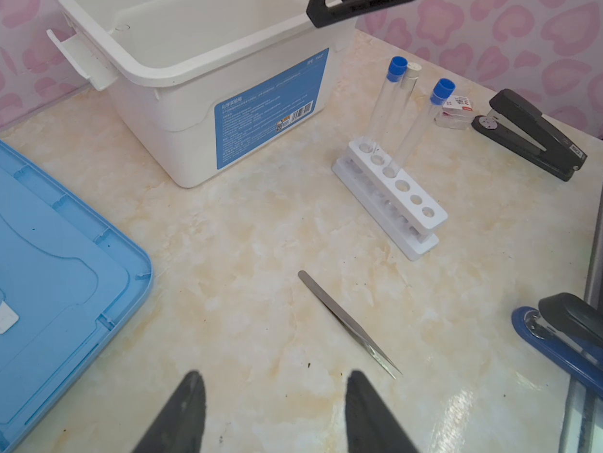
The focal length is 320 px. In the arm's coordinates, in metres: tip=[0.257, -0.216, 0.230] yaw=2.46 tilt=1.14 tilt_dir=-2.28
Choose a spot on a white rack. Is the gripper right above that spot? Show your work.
White rack: pixel (398, 200)
Spot straight below the gripper: (253, 449)
Offset right in the image ≈ 0.160 m
Offset up in the image ≈ 0.212 m
Image right, in the arm's axes = (cos(yaw), sin(yaw)) = (cos(2.46), sin(2.46)) = (-0.777, 0.630)
Image up, in the arm's axes = (-sin(yaw), cos(yaw)) = (-0.630, -0.777)
Move = offset right × image right + offset up × image up = 0.160 × (-0.777, 0.630) + 0.212 × (-0.630, -0.777) = (-0.258, -0.064) m
Goal = tip + move = (0.257, -0.216) + (-0.258, -0.064) = (-0.001, -0.280) m
Length of the move = √((-0.258)² + (-0.064)²) = 0.266 m
Lined up (within 0.02 m)? 0.266 ≥ 0.02, so no
